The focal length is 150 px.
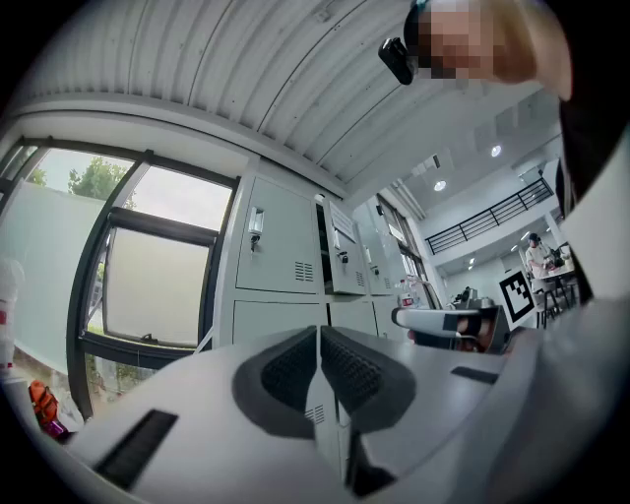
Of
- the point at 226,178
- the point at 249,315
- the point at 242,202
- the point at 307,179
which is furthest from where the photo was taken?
the point at 307,179

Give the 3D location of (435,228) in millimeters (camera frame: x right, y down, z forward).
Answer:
(5268, -1016, 5465)

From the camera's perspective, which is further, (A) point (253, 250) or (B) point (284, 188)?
(B) point (284, 188)

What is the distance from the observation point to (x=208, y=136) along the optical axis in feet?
3.029

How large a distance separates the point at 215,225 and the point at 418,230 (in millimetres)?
7303

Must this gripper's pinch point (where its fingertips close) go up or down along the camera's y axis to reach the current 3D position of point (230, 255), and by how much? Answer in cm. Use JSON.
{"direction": "up", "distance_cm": 4.4}

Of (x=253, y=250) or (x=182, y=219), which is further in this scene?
(x=182, y=219)

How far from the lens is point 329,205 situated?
2.124 feet

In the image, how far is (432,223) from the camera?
5.593 m

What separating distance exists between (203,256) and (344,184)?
174.8 centimetres

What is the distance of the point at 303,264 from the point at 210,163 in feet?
4.673

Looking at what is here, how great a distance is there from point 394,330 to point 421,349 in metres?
0.820

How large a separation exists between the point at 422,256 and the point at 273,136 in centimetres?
664.0

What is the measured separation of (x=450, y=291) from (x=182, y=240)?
8.583m

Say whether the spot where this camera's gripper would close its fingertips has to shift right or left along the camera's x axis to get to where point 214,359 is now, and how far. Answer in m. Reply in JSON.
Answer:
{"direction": "left", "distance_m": 0.062}

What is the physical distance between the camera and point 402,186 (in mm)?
4627

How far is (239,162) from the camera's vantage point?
1.163m

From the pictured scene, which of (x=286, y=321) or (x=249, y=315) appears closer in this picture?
(x=249, y=315)

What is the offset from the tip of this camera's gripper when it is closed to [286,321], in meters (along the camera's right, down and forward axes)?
(-0.088, 0.139, 0.273)

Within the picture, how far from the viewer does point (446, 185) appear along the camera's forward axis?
177.84 inches

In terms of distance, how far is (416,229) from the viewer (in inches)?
228.28

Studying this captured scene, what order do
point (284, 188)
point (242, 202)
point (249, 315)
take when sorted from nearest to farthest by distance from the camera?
point (249, 315) → point (242, 202) → point (284, 188)

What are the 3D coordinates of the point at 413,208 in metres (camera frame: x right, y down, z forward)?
(4.262, -1.905, 5.639)

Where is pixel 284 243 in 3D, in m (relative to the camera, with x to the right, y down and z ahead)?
(-0.102, -0.027, 0.483)

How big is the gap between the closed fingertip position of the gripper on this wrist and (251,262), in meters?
0.334

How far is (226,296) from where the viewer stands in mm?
314

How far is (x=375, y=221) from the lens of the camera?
240.5 cm
